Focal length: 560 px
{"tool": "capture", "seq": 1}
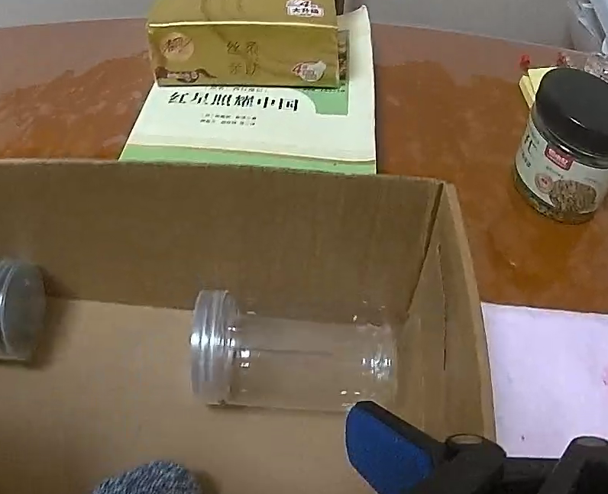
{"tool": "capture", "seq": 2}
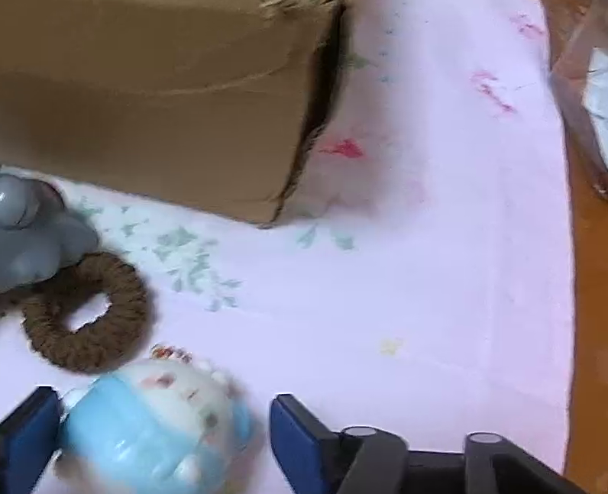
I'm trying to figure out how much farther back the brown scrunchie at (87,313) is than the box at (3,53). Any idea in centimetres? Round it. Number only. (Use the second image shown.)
4

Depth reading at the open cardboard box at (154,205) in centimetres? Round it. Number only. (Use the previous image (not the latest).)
24

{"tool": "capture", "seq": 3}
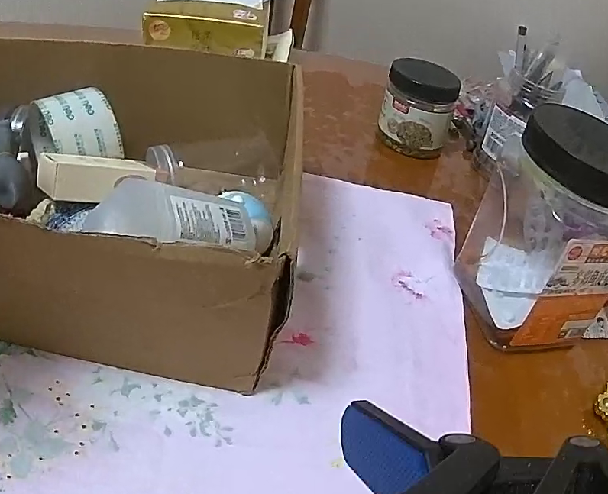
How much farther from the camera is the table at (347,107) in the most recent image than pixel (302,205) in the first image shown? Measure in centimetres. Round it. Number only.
38

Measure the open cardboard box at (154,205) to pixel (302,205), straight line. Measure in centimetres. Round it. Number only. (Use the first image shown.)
6

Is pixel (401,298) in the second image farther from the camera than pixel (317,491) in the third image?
Nope.

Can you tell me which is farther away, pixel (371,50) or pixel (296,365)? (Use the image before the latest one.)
pixel (371,50)

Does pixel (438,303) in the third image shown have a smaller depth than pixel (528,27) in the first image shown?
Yep.

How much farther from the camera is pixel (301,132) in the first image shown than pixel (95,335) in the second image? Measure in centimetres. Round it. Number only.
20

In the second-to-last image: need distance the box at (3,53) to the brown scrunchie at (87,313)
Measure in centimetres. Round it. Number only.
9

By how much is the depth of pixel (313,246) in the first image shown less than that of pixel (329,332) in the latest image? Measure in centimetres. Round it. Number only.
11

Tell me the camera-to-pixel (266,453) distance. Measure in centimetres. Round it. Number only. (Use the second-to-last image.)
17

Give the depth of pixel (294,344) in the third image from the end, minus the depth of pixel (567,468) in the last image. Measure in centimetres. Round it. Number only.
19

